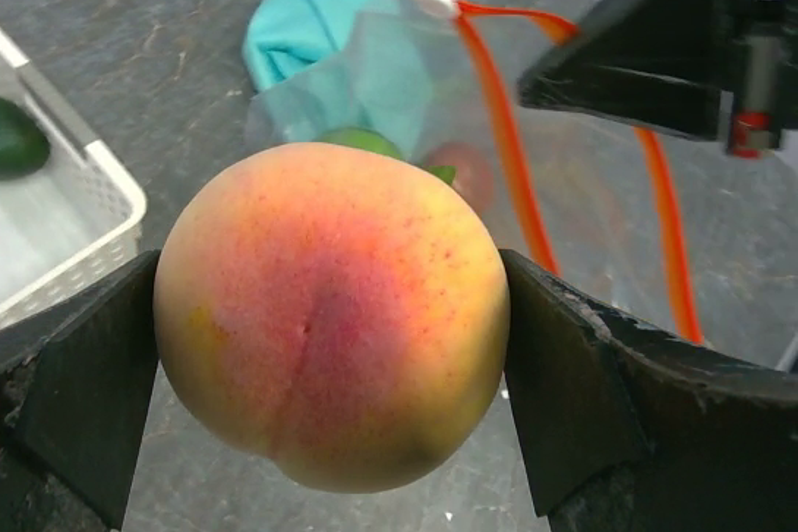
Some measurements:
Any idea how wide the peach is? -> 7.4 centimeters
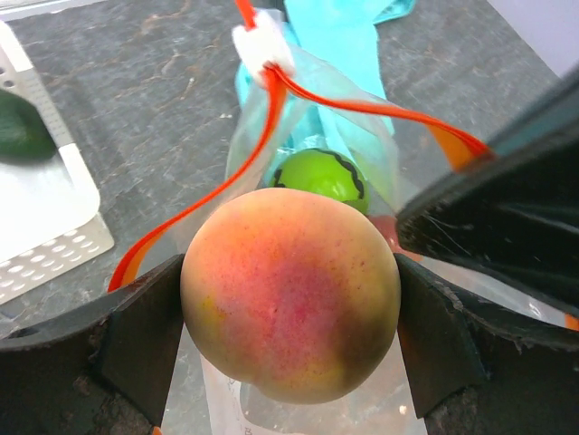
Any idea how wide the peach-pink fruit is? -> 7.3 centimeters
